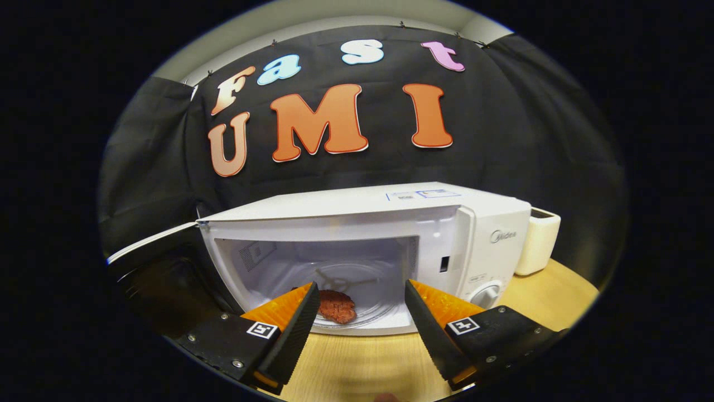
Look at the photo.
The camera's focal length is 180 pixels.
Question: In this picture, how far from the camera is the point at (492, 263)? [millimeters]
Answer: Roughly 131 millimeters from the viewpoint.

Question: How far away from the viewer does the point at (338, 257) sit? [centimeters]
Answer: Somewhere near 44.9 centimeters.

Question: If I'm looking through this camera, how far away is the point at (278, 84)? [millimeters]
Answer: Somewhere near 551 millimeters.

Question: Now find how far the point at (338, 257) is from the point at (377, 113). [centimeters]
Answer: Close to 55.2 centimeters.

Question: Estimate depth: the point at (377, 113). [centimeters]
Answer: It's roughly 56.0 centimeters from the lens.

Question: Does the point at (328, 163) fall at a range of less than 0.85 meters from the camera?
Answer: yes

